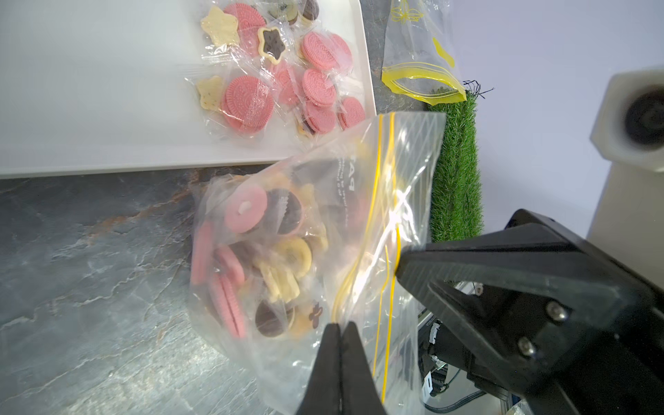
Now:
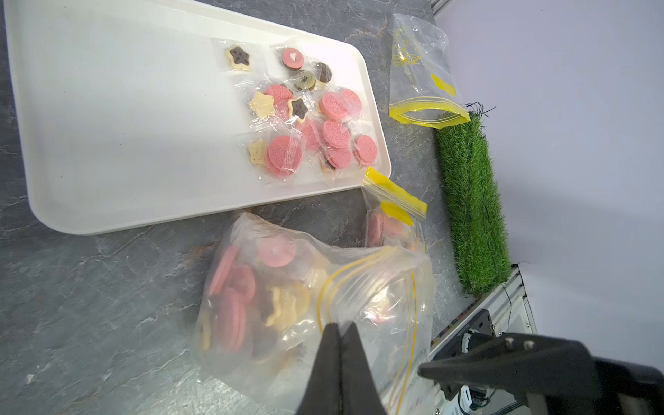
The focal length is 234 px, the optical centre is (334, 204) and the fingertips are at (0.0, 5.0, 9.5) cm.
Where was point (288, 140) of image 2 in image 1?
[255, 84]
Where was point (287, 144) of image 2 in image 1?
[253, 89]
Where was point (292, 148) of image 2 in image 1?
[260, 96]
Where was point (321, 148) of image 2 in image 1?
[299, 103]
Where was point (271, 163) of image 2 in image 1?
[230, 112]
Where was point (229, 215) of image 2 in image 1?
[164, 176]
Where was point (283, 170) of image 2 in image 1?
[245, 123]
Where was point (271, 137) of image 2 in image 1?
[232, 75]
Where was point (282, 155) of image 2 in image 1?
[246, 103]
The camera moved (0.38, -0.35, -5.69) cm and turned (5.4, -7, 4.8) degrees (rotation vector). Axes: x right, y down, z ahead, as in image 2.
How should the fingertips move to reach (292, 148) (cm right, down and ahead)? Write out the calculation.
Match in image 1: (260, 96)
Lens distortion: small, but non-square pixels can throw off triangulation
Depth by eye ~ 29.4 cm
Right of the camera ~ -5.3 cm
Down from the camera ~ -6.6 cm
From the fingertips = (right, down, depth) - fingertips = (-5.3, -6.6, 29.4) - (0.0, 5.0, 9.5) = (-5.3, -11.6, 19.9) cm
Between the fingers? no
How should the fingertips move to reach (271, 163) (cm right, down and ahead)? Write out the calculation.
Match in image 1: (230, 112)
Lens distortion: small, but non-square pixels can throw off triangulation
Depth by eye ~ 28.5 cm
Right of the camera ~ -7.6 cm
Down from the camera ~ -4.7 cm
From the fingertips = (right, down, depth) - fingertips = (-7.6, -4.7, 28.5) - (0.0, 5.0, 9.5) = (-7.6, -9.7, 19.0) cm
Between the fingers? no
